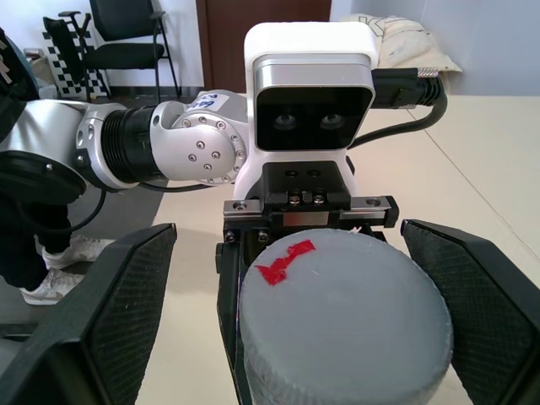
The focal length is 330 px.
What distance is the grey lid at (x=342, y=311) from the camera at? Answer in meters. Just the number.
0.075
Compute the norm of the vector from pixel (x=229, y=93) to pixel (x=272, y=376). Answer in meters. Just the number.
0.196
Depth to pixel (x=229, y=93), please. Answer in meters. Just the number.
0.227
